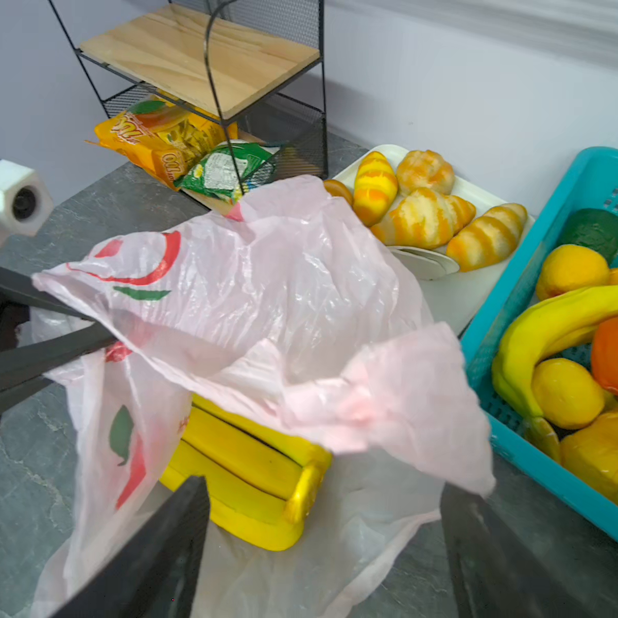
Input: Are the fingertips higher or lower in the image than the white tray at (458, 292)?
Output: In the image, the fingertips appear lower than the white tray at (458, 292).
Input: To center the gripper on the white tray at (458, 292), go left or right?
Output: Right, I think.
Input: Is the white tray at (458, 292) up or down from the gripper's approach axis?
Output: Shift down.
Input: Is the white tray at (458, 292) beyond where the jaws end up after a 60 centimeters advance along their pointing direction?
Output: nope
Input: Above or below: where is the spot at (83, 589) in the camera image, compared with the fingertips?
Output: The spot at (83, 589) appears below the fingertips in the camera image.
